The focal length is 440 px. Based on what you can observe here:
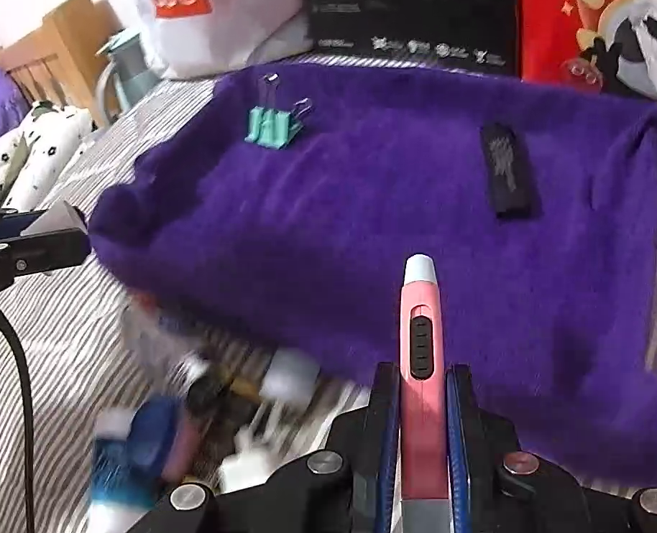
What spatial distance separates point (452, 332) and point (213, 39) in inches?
14.69

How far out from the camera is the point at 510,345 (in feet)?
0.604

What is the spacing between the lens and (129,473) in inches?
6.89

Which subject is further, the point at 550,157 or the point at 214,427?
the point at 550,157

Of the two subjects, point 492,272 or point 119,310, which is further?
point 119,310

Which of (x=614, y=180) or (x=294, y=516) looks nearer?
(x=294, y=516)

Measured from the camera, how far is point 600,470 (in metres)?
0.134

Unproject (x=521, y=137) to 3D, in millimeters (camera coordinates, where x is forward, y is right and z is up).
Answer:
(257, 122, 85)

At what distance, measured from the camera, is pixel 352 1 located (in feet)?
1.139

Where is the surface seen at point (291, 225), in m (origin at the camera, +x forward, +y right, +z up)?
(0.272, -0.023, 0.025)

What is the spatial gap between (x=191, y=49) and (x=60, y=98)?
3.440 feet

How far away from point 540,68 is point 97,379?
377 millimetres

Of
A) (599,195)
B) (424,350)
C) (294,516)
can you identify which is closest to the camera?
(294,516)

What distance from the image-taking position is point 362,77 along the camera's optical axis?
1.022 feet

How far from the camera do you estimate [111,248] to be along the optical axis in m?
0.265

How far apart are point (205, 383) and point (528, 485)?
167 millimetres

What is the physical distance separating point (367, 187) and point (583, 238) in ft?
0.437

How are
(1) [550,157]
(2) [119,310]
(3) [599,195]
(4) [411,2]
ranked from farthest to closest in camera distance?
(4) [411,2] → (2) [119,310] → (1) [550,157] → (3) [599,195]

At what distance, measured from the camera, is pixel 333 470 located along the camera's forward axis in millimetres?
76

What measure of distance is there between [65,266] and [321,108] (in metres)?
0.228

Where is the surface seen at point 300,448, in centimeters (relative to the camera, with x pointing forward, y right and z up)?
(19.1, -1.6, -8.2)

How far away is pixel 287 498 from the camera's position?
0.226ft

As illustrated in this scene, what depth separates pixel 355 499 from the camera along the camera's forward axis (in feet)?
0.229
